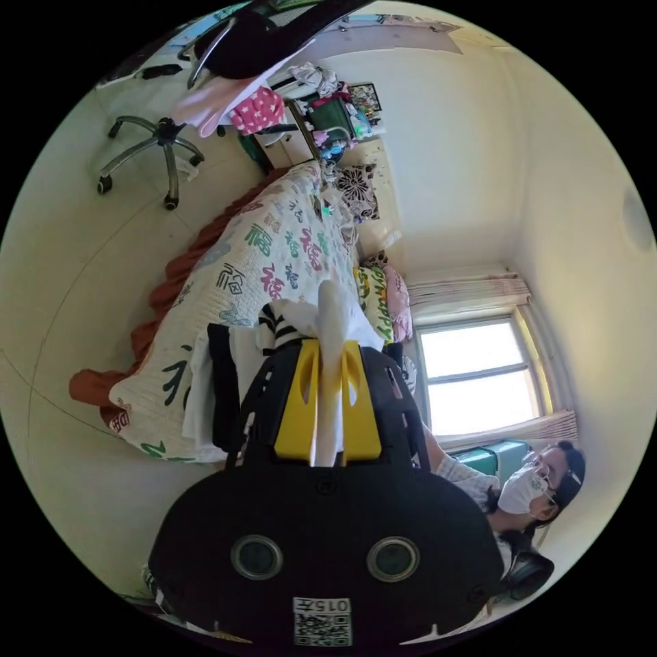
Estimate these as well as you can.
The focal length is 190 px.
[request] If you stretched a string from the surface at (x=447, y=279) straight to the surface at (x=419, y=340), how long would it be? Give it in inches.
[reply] Straight line: 39.8 in.
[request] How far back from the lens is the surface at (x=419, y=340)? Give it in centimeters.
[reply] It's 231.1 cm away.
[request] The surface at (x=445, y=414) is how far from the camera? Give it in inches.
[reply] That's 73.5 in.
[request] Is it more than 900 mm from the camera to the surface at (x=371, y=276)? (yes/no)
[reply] yes
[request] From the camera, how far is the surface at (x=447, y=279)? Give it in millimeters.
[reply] It's 2385 mm away.
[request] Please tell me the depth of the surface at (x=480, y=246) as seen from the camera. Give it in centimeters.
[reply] 204.3 cm, roughly.
